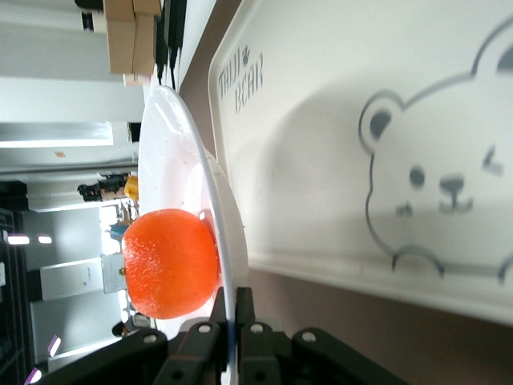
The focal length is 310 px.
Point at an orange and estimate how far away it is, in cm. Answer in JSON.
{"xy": [170, 264], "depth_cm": 17.7}
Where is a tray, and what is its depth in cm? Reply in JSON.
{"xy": [337, 120], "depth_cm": 20.9}
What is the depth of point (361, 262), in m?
0.199
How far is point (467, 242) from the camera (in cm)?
13.7
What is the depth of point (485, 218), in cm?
12.9
